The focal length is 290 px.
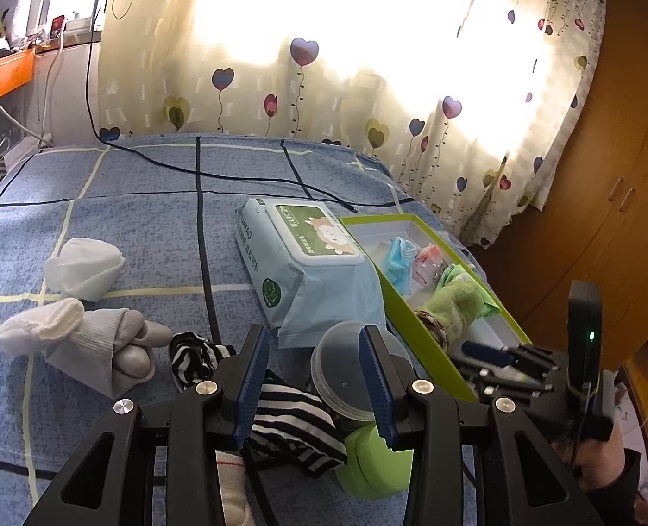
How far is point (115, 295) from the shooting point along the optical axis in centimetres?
19.8

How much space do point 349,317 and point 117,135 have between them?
0.54m

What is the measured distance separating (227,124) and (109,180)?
27.2 centimetres

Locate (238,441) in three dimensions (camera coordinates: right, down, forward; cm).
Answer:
(-2.3, 5.0, 6.5)

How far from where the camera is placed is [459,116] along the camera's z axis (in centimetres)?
66.3

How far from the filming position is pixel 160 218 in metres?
0.28

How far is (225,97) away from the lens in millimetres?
450

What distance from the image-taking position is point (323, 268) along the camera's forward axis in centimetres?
21.3

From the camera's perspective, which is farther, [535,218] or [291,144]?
[535,218]

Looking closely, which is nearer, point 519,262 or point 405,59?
point 405,59

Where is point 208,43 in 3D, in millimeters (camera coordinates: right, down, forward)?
(-198, -387, 359)

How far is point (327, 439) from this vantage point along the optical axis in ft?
0.44

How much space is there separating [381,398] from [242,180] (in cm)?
38.8

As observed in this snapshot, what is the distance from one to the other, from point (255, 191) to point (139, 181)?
0.17 m

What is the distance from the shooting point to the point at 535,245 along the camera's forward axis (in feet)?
2.72

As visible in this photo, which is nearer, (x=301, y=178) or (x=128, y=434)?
(x=128, y=434)

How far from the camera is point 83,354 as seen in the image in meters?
0.12

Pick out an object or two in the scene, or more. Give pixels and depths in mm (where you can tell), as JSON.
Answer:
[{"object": "blue checked bedspread", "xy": [137, 209], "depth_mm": 275}, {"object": "lime-green plastic container", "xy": [374, 464], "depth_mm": 124}, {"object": "black-and-white striped cloth", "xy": [286, 418], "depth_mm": 138}, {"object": "clear round lidded jar", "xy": [341, 376]}]
